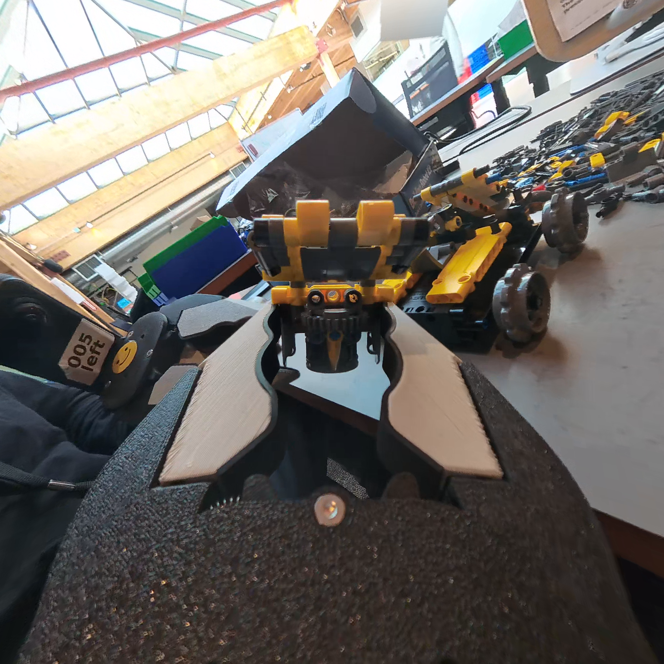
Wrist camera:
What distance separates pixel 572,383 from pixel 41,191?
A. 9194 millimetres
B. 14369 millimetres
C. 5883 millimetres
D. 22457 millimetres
C
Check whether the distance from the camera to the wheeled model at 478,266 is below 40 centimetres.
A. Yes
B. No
A
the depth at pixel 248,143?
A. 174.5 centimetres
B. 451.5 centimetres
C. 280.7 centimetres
C
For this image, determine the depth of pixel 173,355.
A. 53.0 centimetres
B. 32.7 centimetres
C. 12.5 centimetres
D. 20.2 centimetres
D
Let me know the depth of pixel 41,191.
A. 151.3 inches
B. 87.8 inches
A
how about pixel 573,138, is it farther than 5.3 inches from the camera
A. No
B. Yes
B
